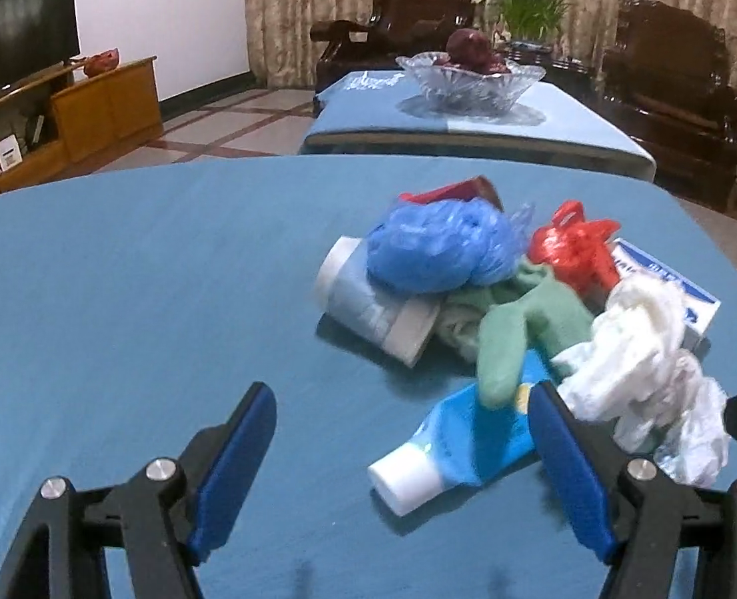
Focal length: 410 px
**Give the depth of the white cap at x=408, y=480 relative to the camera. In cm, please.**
Its depth is about 16 cm.

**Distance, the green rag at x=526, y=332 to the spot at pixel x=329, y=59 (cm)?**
About 252 cm, straight-line.

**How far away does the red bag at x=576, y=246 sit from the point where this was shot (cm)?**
25 cm from the camera.

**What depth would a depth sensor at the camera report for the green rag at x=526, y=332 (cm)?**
Around 20 cm.

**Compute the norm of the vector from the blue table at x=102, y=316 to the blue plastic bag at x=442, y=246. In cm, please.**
Estimated: 28 cm.

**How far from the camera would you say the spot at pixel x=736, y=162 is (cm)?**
The spot at pixel x=736, y=162 sits about 130 cm away.

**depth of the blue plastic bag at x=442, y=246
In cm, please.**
The camera is 21 cm from the blue plastic bag at x=442, y=246.

